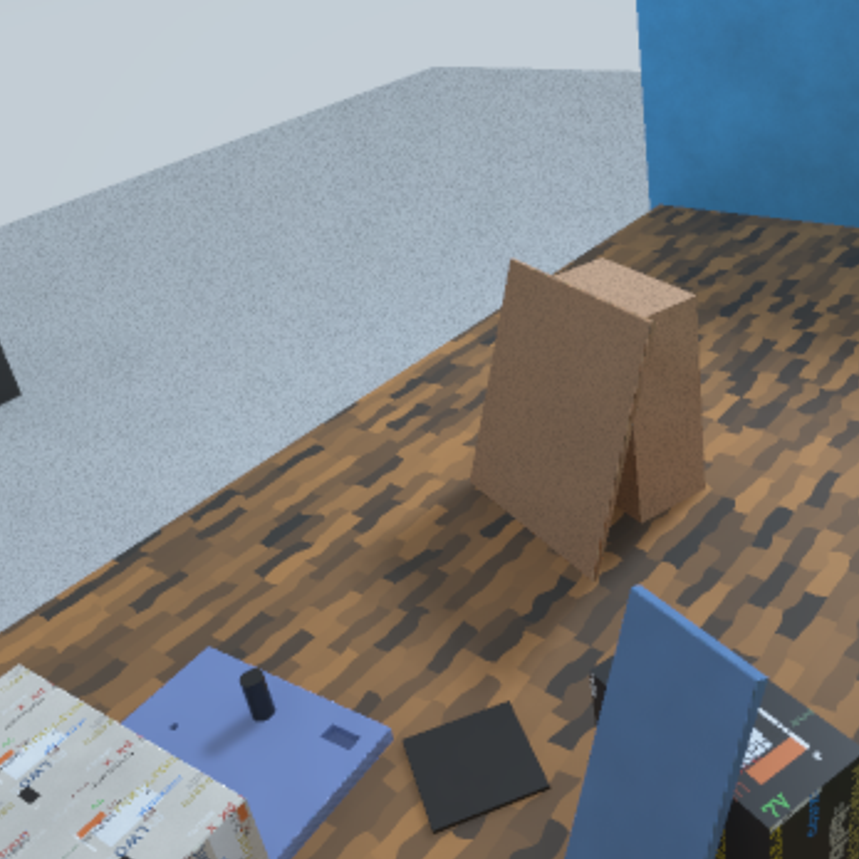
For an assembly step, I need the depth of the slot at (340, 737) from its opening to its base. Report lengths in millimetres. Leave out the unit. 5
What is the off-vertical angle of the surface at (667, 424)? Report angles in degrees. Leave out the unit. 0
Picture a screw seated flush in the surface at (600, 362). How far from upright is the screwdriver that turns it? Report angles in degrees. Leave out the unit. 69
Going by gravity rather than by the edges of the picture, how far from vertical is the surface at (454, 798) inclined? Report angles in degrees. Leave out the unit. 90
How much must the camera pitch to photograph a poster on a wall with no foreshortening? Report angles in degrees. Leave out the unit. 30
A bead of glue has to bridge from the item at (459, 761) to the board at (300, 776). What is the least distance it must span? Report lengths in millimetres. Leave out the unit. 5
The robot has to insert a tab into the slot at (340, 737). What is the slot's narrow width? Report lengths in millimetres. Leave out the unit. 8
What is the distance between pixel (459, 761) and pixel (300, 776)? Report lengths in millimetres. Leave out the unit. 69
